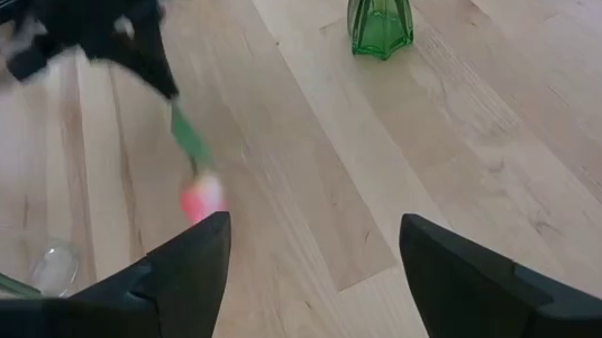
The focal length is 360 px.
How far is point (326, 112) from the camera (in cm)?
34.5
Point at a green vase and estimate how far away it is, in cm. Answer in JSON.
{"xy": [379, 6], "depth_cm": 32.7}
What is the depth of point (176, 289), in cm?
6.4
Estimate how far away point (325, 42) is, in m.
0.38
